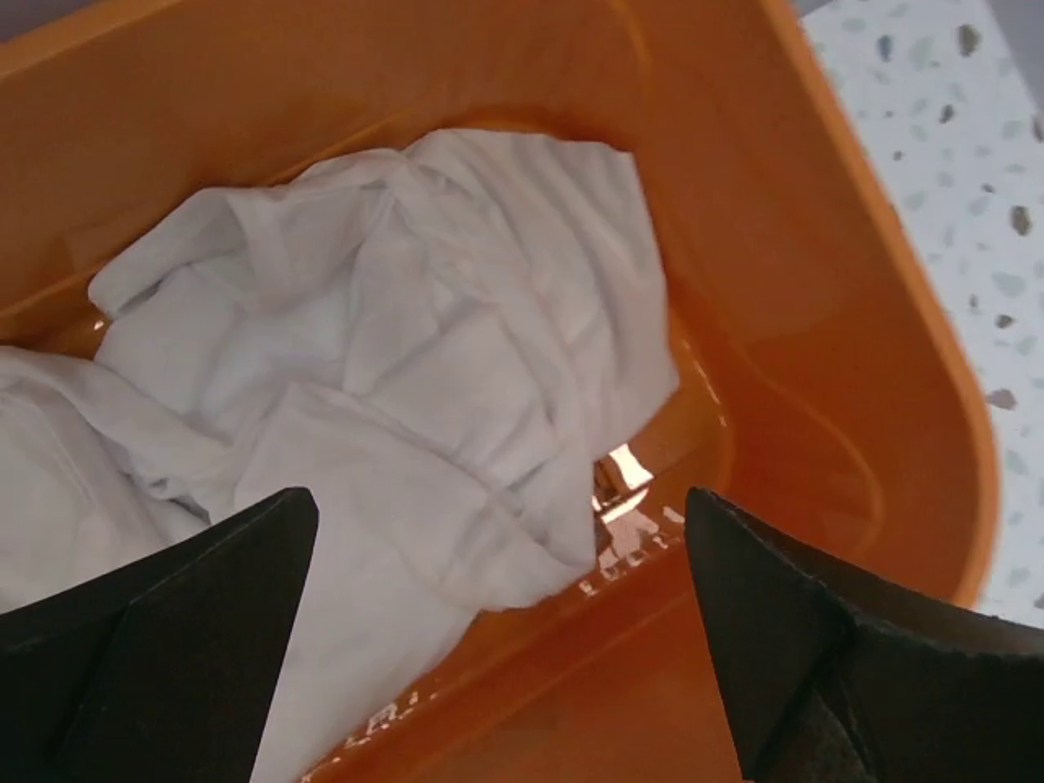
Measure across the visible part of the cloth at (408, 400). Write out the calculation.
Physical span ≈ 23.9 cm
Edge pixels: (198, 510), (661, 269)
Span in the image = √((661 - 198)² + (510 - 269)²) = 522 px
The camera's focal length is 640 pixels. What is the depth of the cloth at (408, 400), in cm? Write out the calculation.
Distance = focal length × physical span / span in the image = 640 × 23.9 / 522 = 29.3 cm
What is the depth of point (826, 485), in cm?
26.9
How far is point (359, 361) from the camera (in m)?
0.282
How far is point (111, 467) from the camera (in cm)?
26.1
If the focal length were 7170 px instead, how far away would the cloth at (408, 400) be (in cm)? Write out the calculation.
Distance = focal length × physical span / span in the image = 7170 × 23.9 / 522 = 328.3 cm
